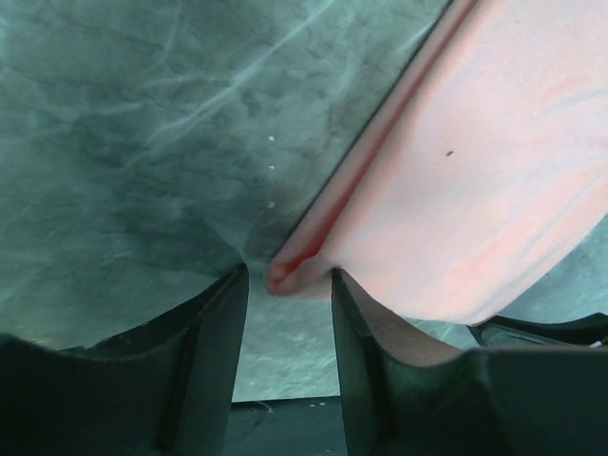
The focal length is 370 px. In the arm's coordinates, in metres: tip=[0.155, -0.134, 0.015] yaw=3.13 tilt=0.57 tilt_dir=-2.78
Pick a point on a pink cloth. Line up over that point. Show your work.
Pink cloth: at (471, 184)
Spot straight below the gripper: (283, 268)
Gap right in the image ≈ 0.088 m
Gap up in the image ≈ 0.020 m
Image right, in the arm's axes = (cos(yaw), sin(yaw)) = (cos(3.13), sin(3.13)) = (-1.000, 0.012)
Image up, in the arm's axes = (-sin(yaw), cos(yaw)) = (-0.012, -1.000)
Move = gap right * image right + gap up * image up = 0.088 * (-1.000, 0.012) + 0.020 * (-0.012, -1.000) = (-0.088, -0.019) m
Target = tip + move = (0.155, -0.134) + (-0.088, -0.019) = (0.067, -0.153) m
Distance to move = sqrt((-0.088)^2 + (-0.019)^2) = 0.090 m
Already lined up (within 0.02 m)? 0.090 >= 0.02, so no
